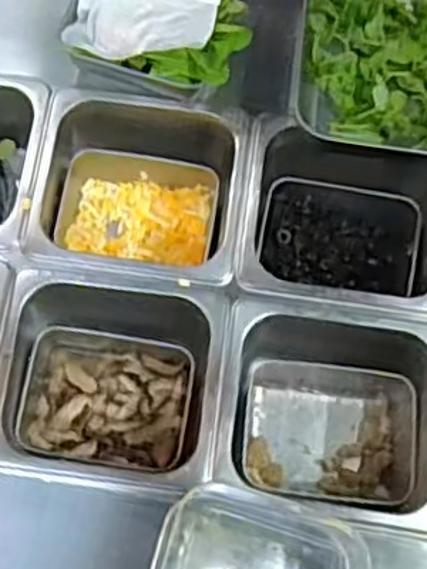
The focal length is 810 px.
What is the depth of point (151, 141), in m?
0.67
